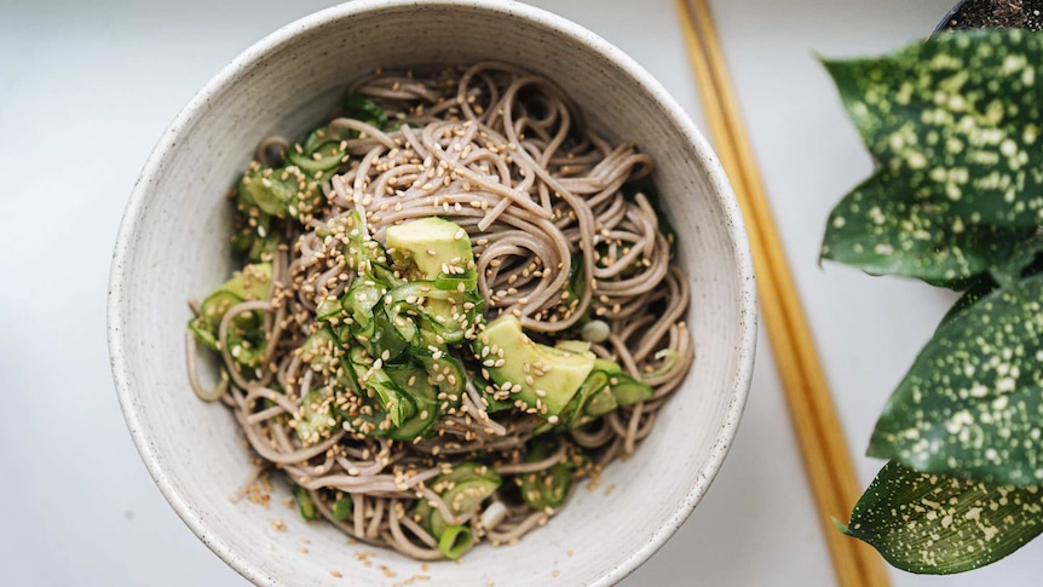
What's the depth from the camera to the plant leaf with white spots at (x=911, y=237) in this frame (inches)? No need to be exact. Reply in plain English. The camera is 15 inches from the plant leaf with white spots at (x=911, y=237).
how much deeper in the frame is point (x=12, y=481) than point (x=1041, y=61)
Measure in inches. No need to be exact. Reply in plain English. The gap is 6 inches.
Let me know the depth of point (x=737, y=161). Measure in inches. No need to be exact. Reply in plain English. The camera is 20 inches from point (x=737, y=161).
